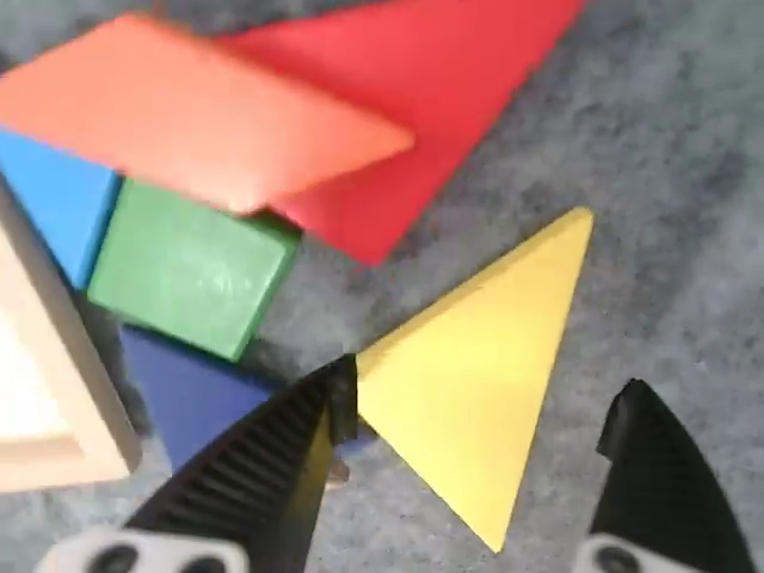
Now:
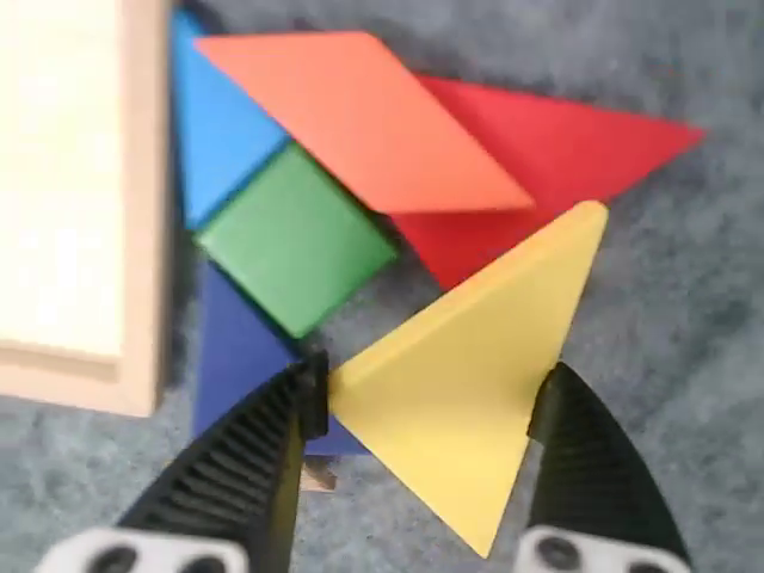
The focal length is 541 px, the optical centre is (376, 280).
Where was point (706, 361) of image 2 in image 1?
[711, 235]
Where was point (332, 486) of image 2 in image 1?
[346, 479]
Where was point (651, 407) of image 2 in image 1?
[660, 306]
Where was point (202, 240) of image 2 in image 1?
[91, 296]
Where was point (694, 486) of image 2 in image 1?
[740, 373]
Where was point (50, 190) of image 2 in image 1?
out of view
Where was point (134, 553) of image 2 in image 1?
on the gripper
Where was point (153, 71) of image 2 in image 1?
out of view
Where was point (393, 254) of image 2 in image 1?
[294, 243]
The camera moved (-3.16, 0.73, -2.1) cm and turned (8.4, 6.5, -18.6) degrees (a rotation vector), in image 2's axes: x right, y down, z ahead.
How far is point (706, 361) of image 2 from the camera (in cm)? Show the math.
Match in image 1: (711, 235)
Lens distortion: small
Corrected for the turn = (711, 235) rotated by (-8.4, -6.5, 18.6) degrees = (620, 408)
Disparity in x = 620 - 706 = -86 px
Pixels from centre = 620 - 376 = 244 px
Depth = (focal length * move right - pixels from centre * move ahead) / disparity = (541 * (-3.16) - 244 * (-2.1)) / (-86) = (-1709.56 - (-512.4)) / (-86) = -1197.16 / (-86) = 13.9 cm
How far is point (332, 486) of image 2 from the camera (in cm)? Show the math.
Match in image 1: (346, 479)
Lens distortion: small
Corrected for the turn = (346, 479) rotated by (-8.4, -6.5, 18.6) degrees = (199, 546)
Disparity in x = 199 - 332 = -133 px
Pixels from centre = 199 - 376 = -177 px
Depth = (focal length * move right - pixels from centre * move ahead) / disparity = (541 * (-3.16) - (-177) * (-2.1)) / (-133) = (-1709.56 - 371.7) / (-133) = -2081.26 / (-133) = 15.6 cm
